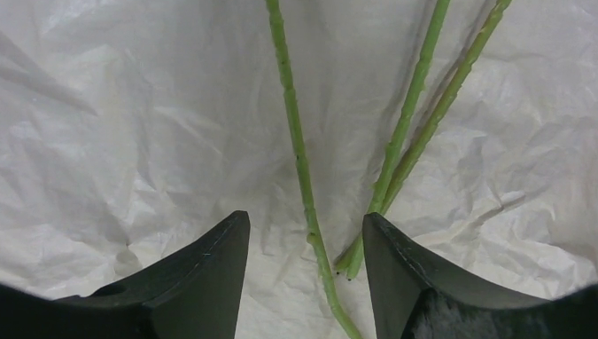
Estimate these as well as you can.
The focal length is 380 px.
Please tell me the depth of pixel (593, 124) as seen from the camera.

Approx. 0.159 m

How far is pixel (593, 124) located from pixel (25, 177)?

Approx. 0.231 m

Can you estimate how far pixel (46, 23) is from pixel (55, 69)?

Approx. 0.016 m

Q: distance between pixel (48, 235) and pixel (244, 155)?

Approx. 0.081 m

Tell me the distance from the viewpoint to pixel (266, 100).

Approx. 0.153 m

